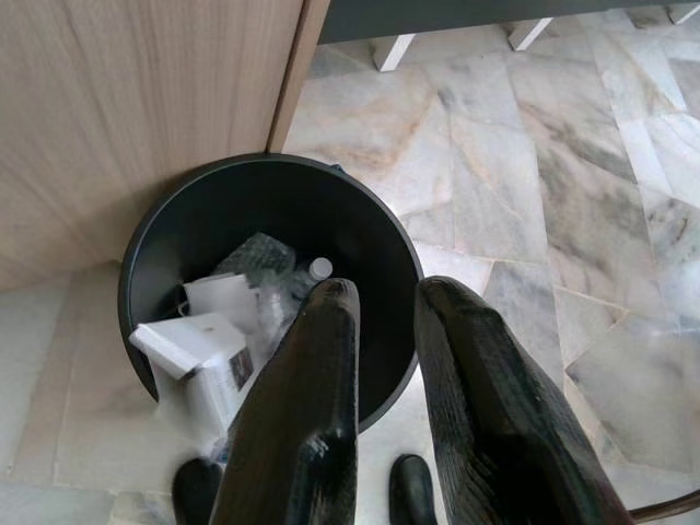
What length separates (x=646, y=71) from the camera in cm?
118.8

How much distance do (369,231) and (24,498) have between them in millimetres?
504

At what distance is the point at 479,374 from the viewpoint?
0.063 meters

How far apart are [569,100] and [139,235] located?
3.399 feet

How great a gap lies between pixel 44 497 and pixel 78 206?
0.371 m

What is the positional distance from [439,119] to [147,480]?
0.786 m

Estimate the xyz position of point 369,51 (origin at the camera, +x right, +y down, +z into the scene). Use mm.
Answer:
(34, -420, 875)

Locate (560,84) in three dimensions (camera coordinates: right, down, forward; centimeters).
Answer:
(49.9, -42.4, 104.3)

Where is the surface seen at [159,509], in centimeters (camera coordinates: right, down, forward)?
(-24.0, 30.8, 54.4)

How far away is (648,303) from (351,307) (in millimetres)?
1069

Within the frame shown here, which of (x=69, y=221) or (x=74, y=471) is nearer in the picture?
(x=69, y=221)

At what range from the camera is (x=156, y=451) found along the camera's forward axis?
1.839 ft

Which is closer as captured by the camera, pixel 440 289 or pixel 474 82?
pixel 440 289

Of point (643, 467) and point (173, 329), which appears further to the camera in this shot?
point (643, 467)

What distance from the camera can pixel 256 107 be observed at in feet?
1.192

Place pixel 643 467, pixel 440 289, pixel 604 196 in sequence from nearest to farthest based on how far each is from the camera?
pixel 440 289 < pixel 643 467 < pixel 604 196

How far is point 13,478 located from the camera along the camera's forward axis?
0.510 m

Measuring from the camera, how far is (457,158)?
87.4 cm

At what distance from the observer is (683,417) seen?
883 millimetres

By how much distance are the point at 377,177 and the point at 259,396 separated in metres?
0.761

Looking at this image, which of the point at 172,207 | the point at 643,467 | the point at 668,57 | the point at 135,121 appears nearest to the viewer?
the point at 135,121

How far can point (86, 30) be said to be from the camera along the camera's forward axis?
22.7 centimetres

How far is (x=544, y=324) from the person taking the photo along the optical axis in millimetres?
826
